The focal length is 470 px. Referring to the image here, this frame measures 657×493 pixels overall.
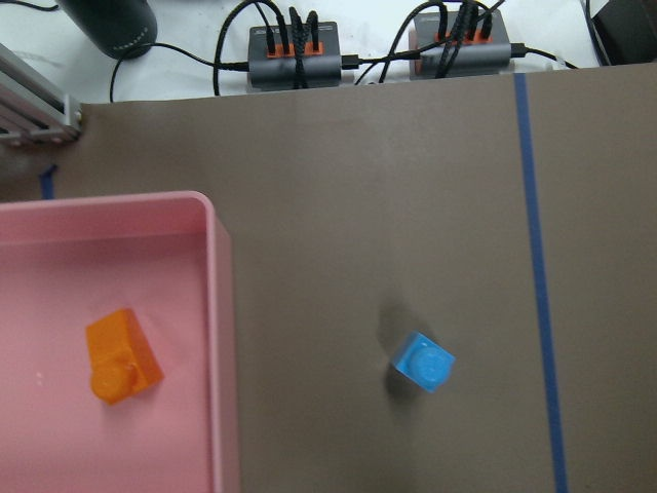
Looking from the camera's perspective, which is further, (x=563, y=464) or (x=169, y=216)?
(x=563, y=464)

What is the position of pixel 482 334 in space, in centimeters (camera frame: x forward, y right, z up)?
(38.5, 12.4, -7.3)

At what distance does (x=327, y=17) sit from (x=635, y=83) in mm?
313

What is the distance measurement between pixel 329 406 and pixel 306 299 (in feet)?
0.284

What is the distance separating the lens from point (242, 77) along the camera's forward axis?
0.512 metres

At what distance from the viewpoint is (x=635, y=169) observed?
1.315ft

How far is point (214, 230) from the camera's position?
29.0 cm

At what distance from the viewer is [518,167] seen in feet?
1.314

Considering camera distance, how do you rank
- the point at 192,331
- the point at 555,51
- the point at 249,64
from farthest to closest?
1. the point at 555,51
2. the point at 249,64
3. the point at 192,331

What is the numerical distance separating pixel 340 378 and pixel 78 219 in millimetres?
227

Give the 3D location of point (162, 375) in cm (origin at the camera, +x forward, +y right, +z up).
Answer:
(37.4, -13.1, -10.3)

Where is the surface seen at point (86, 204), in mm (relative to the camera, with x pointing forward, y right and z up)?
(294, -150, 25)

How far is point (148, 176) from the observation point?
0.397 meters

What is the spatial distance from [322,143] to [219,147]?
88 millimetres

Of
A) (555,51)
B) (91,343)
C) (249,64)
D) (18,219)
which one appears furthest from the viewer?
(555,51)

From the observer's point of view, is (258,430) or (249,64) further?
(249,64)

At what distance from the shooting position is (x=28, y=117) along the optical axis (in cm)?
35.6

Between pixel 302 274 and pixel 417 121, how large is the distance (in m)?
0.163

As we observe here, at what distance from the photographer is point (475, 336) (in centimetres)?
38.5

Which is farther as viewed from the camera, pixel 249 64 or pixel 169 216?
pixel 249 64

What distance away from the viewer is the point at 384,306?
387 millimetres

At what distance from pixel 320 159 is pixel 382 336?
0.509 feet

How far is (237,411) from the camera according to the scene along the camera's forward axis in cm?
37.6
